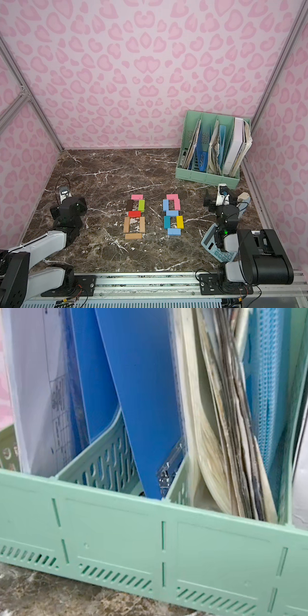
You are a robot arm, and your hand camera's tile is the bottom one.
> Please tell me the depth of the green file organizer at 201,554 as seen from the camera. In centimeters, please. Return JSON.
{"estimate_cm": 21.5}
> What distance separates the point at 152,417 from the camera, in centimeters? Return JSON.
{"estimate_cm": 33.0}
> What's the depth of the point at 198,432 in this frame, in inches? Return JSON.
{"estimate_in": 9.8}
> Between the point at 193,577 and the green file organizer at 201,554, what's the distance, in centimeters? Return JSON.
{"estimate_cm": 2.3}
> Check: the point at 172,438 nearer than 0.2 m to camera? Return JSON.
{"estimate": false}
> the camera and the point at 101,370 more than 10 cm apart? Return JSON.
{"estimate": true}
